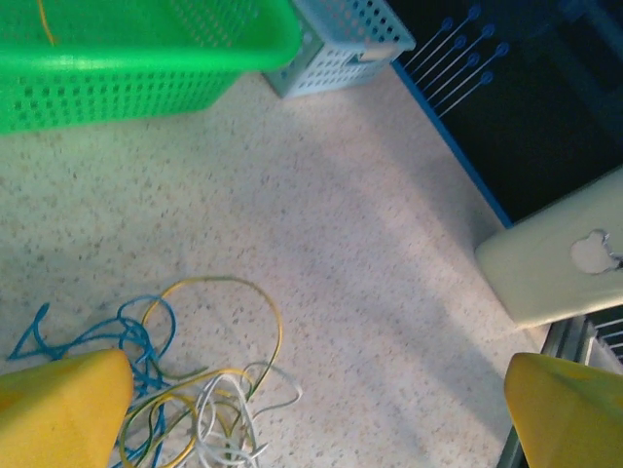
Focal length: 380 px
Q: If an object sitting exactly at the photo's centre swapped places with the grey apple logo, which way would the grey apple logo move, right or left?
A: Left.
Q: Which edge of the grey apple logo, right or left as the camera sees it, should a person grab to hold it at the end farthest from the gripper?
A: Right.
